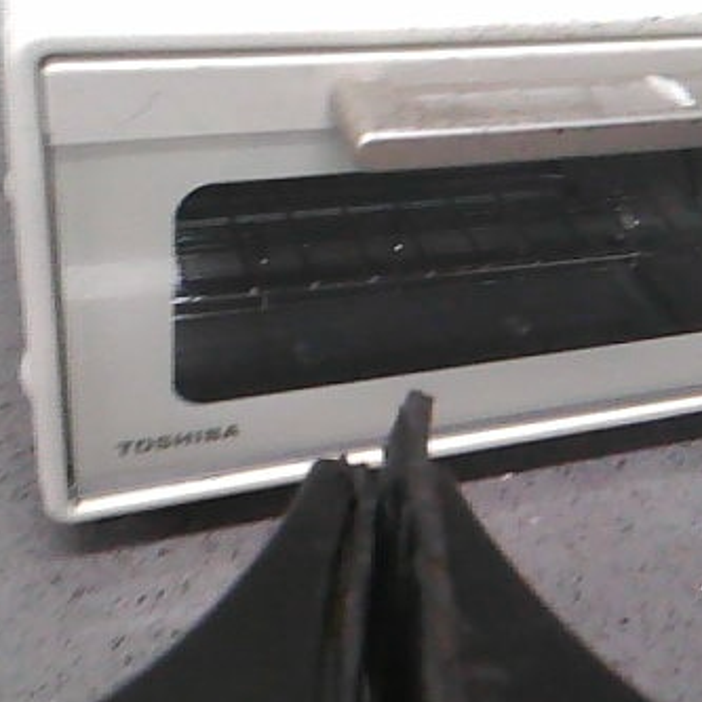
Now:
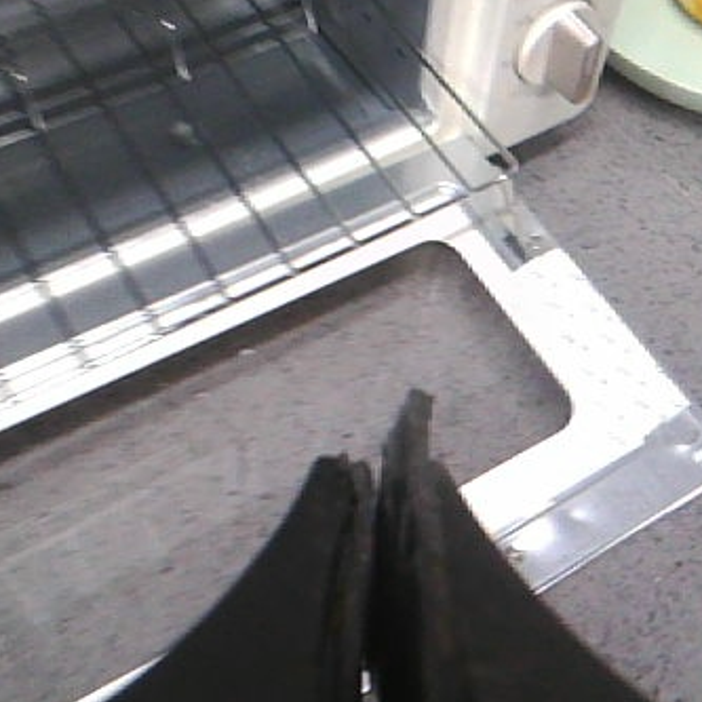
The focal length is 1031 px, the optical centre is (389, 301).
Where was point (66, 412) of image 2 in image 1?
hidden
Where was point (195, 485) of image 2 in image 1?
hidden
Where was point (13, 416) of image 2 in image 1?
hidden
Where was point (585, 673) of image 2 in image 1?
on the gripper
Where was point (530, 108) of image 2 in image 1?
out of view
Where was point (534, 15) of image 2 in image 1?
out of view
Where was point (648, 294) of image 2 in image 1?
out of view
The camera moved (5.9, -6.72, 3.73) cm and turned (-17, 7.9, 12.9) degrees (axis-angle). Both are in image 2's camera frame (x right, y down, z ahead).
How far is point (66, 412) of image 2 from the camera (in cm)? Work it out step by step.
Same point in image 1: hidden, so can't triangulate
Estimated depth ≈ 37.1 cm
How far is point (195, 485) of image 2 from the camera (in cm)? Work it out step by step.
Same point in image 1: hidden, so can't triangulate
Estimated depth ≈ 35.7 cm
